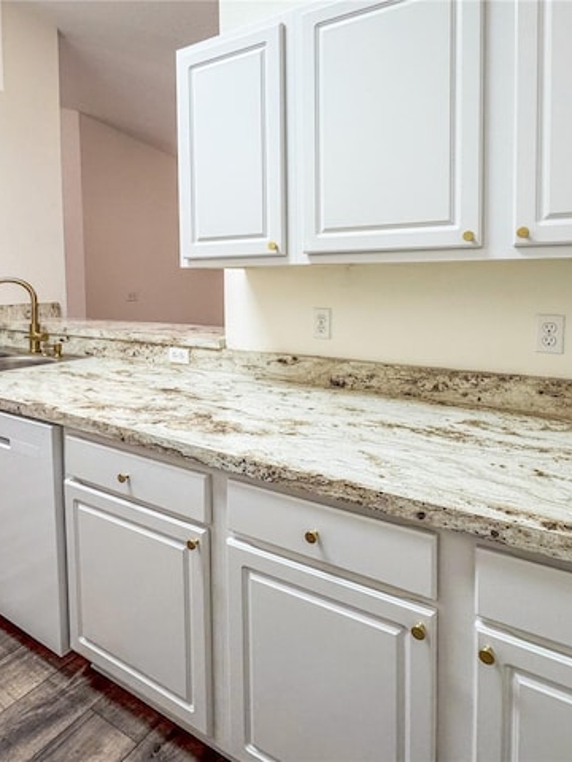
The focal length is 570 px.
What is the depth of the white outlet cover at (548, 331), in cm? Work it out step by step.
Edges: (550, 314), (550, 354)
Real span ≈ 10.5 cm
Span in the image = 354 - 314 = 40 px
Distance from the camera = focal length × real span / span in the image = 570 × 10.5 / 40 = 149.6 cm
